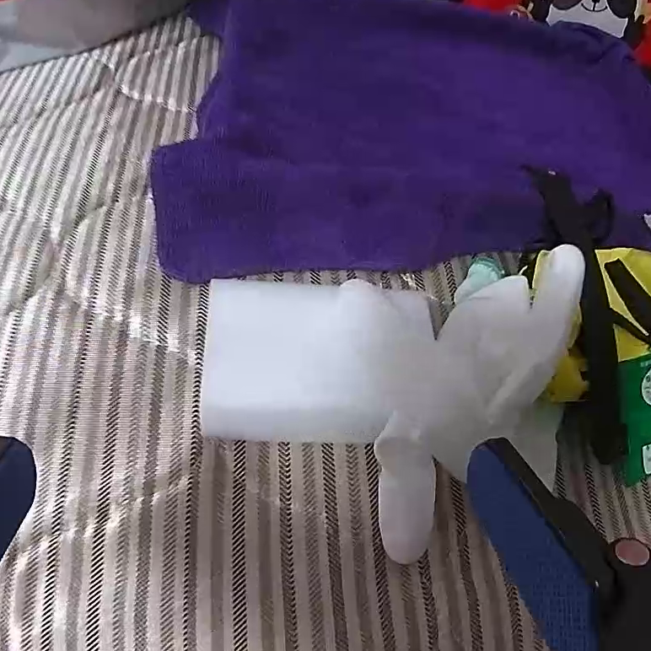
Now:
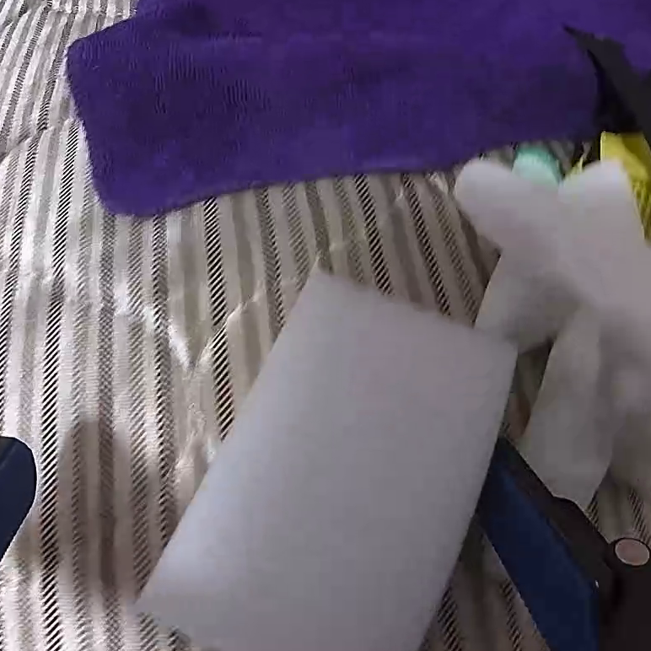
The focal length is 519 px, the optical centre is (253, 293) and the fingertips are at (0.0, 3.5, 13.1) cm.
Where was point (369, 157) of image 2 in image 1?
[360, 258]
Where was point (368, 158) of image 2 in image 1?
[358, 258]
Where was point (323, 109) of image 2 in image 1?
[329, 216]
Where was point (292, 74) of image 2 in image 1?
[309, 190]
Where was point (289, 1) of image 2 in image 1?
[316, 120]
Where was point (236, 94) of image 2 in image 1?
[268, 200]
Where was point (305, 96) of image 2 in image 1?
[317, 206]
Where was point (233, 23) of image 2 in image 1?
[272, 142]
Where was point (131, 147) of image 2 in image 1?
[190, 232]
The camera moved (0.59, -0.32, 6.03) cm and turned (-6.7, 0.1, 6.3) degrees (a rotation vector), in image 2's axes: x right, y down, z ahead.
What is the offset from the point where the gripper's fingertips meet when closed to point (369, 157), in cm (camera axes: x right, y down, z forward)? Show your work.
Same point in image 1: (360, 258)
Lens distortion: too large to triangulate
Estimated depth ≈ 15.5 cm
Right of the camera ≈ 3.6 cm
Down from the camera ≈ -4.2 cm
Offset = (right, down, depth) - fingertips = (3.6, -4.2, 15.5) - (0.0, 3.5, 13.1) = (3.6, -7.7, 2.4) cm
Between the fingers? no
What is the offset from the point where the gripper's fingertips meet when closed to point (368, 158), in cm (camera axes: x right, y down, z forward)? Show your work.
Same point in image 1: (358, 258)
Lens distortion: too large to triangulate
Estimated depth ≈ 15.6 cm
Right of the camera ≈ 3.6 cm
Down from the camera ≈ -4.2 cm
Offset = (right, down, depth) - fingertips = (3.6, -4.2, 15.6) - (0.0, 3.5, 13.1) = (3.6, -7.7, 2.5) cm
Between the fingers? no
